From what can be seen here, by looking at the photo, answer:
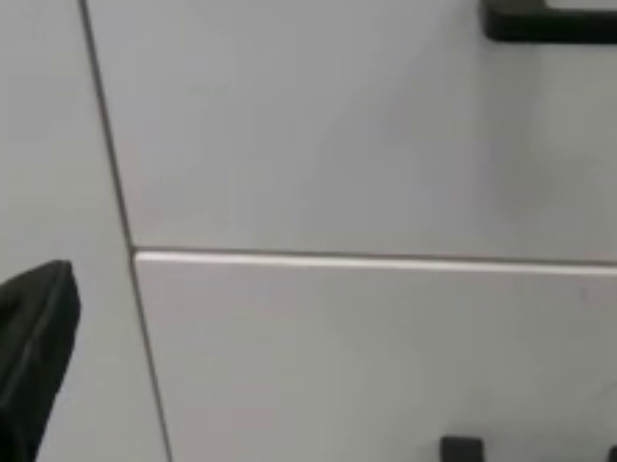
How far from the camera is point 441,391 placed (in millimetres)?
367

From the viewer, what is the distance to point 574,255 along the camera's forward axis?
0.326m

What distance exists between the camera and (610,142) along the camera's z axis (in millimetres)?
299

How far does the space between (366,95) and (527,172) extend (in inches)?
2.44

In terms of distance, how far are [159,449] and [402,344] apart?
12.6cm

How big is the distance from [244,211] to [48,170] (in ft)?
0.224

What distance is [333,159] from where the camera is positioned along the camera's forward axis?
0.307m

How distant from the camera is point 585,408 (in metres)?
0.371

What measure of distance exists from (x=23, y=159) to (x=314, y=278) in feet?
0.357

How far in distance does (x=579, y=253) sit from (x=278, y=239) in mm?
110

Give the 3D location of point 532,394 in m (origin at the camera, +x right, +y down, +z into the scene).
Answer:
(0.094, 0.069, 0.368)

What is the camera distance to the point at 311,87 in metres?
0.293

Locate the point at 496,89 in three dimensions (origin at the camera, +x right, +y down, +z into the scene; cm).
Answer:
(6.0, -4.4, 29.1)

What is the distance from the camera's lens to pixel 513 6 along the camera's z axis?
0.266 meters

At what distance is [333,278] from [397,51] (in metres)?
0.089

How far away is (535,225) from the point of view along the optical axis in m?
0.319

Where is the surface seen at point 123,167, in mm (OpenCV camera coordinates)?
(-63, -21, 314)

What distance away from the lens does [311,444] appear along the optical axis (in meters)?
0.389
